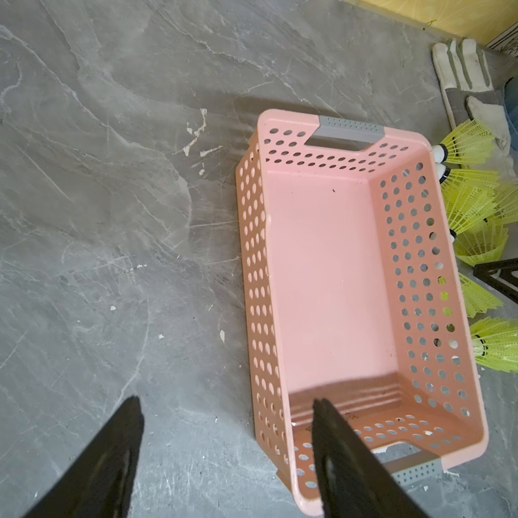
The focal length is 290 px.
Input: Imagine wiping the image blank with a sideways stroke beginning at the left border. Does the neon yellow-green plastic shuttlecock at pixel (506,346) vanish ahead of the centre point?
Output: No.
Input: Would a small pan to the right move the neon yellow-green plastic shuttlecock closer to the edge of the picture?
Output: No.
